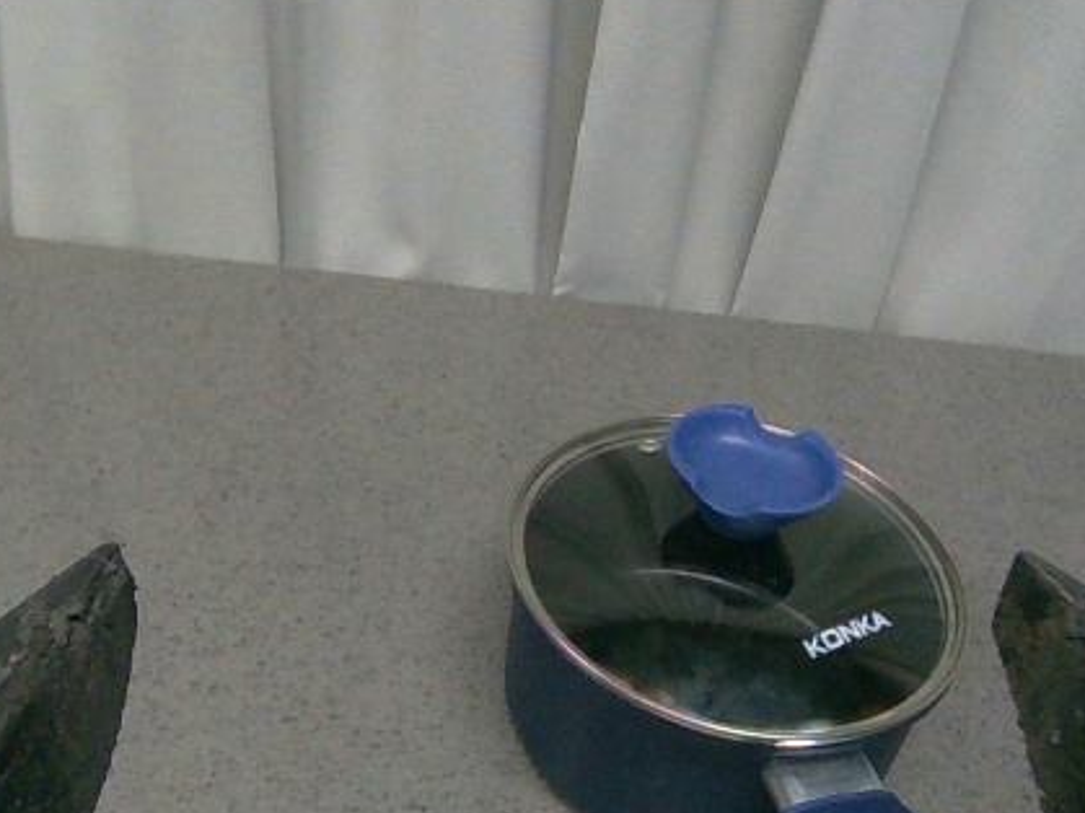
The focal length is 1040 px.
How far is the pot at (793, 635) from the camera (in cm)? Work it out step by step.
Actual span ≈ 14.7 cm
Edges: (542, 773), (947, 685)
Apparent span = sqrt((947 - 542)^2 + (773 - 685)^2) = 414 px
Distance from the camera = focal length * actual span / apparent span = 1040 * 14.7 / 414 = 36.9 cm
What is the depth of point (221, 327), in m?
0.667
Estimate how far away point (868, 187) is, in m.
0.647
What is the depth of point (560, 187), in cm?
68.7
